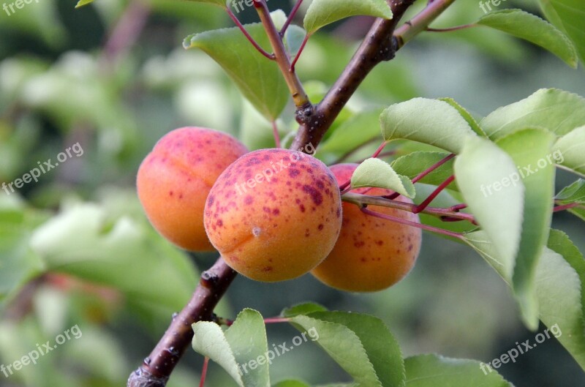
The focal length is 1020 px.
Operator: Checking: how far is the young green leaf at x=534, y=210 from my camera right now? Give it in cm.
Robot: 30.8 cm
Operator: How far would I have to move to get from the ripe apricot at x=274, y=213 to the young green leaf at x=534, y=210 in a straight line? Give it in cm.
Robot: 9.6 cm
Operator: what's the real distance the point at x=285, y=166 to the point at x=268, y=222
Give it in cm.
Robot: 2.2 cm
